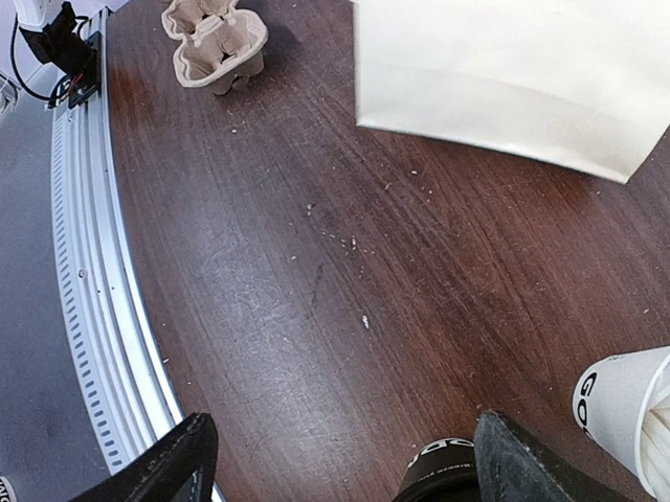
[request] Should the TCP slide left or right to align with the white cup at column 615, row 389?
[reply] Right, as far as I can tell.
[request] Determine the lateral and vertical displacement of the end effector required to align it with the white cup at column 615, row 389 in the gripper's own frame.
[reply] Go 156 mm to the right and 48 mm down.
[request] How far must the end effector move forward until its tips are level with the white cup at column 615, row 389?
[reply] That'd be 44 mm.
